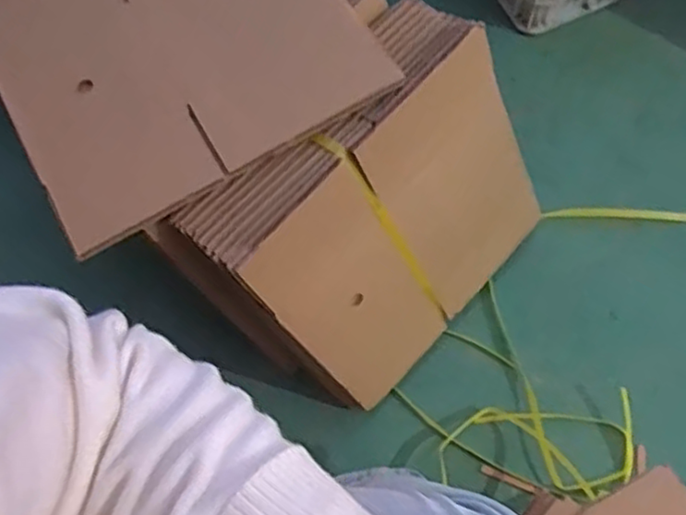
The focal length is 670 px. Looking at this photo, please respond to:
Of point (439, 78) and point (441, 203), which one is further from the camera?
point (441, 203)

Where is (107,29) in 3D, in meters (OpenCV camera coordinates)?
(-0.239, -0.232, 0.696)

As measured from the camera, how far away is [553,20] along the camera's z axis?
1022 mm

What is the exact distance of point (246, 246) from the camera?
617 millimetres

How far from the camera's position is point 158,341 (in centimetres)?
29.5

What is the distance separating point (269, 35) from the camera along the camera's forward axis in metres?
0.687

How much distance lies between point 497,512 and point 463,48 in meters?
0.461

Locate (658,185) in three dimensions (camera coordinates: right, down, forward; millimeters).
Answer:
(436, -99, 907)

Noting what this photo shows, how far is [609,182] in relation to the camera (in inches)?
36.02

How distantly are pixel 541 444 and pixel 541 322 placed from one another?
15.9cm

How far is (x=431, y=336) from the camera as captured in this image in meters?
0.825

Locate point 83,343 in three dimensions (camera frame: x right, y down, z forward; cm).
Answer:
(-9.7, 3.2, 25.4)

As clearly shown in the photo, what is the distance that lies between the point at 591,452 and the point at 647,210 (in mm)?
337

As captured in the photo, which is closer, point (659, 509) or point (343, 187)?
point (659, 509)

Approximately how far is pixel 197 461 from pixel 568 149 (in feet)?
2.652

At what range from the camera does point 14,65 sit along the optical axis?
0.686 meters

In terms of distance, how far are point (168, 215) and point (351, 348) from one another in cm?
26.1

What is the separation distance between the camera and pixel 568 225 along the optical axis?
89.8cm

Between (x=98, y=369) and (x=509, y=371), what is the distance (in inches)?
26.54

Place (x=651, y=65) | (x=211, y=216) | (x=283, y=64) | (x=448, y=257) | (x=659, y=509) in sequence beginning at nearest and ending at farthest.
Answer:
(x=659, y=509), (x=211, y=216), (x=283, y=64), (x=448, y=257), (x=651, y=65)

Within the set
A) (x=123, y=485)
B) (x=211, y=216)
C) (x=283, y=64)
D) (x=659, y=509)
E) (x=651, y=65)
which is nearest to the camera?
(x=123, y=485)

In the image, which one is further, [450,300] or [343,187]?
[450,300]

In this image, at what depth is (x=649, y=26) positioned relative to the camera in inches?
39.28
